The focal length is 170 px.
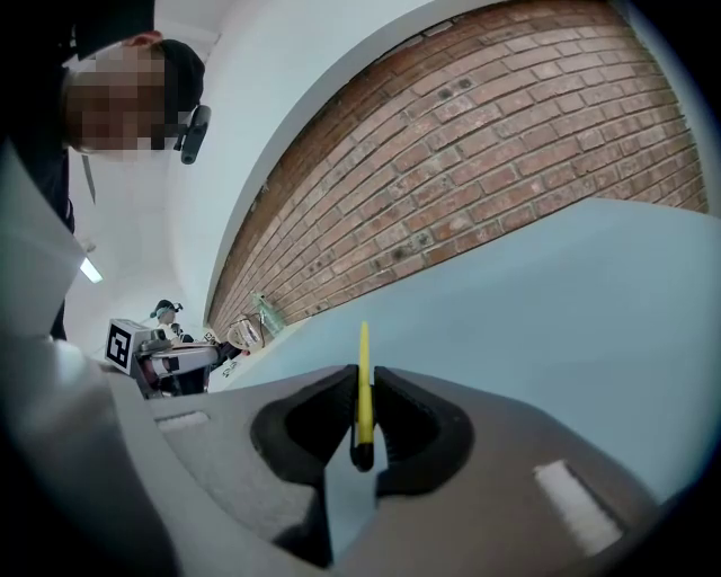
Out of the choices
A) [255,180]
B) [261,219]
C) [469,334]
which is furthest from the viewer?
[261,219]

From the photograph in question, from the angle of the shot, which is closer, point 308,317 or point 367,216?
point 367,216

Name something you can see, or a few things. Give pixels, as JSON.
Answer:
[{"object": "knife", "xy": [363, 384]}]

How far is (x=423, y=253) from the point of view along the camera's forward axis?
0.523 m

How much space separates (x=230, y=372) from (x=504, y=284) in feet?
3.626

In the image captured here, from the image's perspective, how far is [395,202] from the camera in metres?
0.497

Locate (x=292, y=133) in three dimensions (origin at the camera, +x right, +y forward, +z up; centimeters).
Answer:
(-25.6, 46.1, 53.4)

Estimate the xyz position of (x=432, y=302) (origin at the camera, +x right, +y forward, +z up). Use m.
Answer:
(0.140, 0.345, -0.037)

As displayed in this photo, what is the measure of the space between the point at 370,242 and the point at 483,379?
51.7cm

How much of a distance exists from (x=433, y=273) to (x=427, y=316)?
20.8cm

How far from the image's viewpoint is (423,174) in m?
0.428

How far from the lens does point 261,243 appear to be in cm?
85.7

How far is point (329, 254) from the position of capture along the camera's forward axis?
0.683 metres

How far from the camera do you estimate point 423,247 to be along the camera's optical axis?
51.6cm

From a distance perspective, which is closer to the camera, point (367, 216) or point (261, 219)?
point (367, 216)

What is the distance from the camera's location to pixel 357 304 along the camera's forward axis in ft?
2.048

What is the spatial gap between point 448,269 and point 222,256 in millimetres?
1335

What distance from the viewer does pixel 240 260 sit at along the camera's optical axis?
41.08 inches
